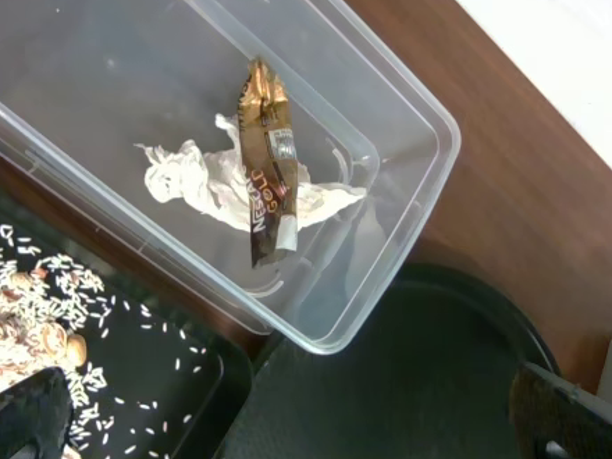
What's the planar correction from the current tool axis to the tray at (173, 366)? left 3.3 inches / down 5.8 inches
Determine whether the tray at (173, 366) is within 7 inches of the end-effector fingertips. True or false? false
